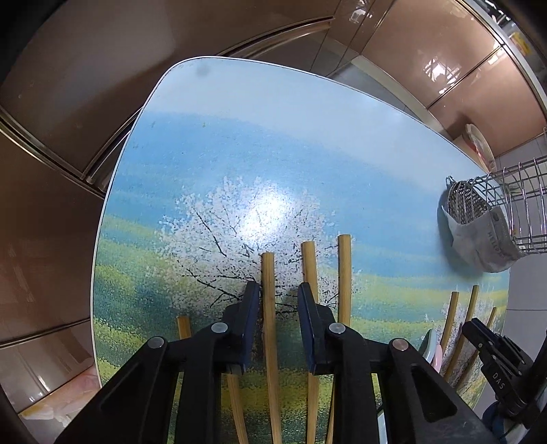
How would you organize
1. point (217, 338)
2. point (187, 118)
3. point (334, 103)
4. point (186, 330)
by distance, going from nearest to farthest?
1. point (217, 338)
2. point (186, 330)
3. point (187, 118)
4. point (334, 103)

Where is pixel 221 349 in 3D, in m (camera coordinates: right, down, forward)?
(-0.021, 0.043, 0.068)

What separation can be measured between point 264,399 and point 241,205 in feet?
0.46

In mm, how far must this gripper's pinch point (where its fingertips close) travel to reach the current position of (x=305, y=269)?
22

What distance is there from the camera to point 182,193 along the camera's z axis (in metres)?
0.13

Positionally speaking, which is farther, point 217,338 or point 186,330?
point 186,330

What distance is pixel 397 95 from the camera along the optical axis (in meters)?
0.81

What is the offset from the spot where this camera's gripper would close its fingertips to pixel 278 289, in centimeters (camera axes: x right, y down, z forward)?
(0.0, 0.2, 0.1)

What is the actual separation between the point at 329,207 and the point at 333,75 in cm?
88.6

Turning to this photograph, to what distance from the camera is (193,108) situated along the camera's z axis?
13.7cm

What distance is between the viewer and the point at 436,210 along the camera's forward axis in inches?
6.72

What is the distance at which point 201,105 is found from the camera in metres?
0.14

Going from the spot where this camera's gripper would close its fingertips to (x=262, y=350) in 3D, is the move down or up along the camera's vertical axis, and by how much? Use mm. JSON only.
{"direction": "down", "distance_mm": 42}

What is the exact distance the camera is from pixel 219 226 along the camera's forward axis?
0.13 metres

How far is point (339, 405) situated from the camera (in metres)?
0.04

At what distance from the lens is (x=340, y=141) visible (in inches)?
6.19

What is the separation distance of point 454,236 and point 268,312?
188 millimetres

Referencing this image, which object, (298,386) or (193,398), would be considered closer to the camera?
(193,398)

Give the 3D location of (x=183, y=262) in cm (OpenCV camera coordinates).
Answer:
(-5.9, 1.9, 12.2)

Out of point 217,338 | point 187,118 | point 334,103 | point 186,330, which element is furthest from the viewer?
point 334,103

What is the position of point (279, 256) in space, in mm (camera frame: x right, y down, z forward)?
(1, 15, 134)

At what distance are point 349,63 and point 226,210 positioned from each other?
118.8 centimetres

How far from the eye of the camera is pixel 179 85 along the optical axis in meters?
0.14

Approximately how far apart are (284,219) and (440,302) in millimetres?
179

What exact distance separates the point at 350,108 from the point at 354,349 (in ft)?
0.64

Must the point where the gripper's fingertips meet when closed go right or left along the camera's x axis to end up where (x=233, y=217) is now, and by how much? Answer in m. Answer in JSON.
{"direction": "left", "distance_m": 0.028}
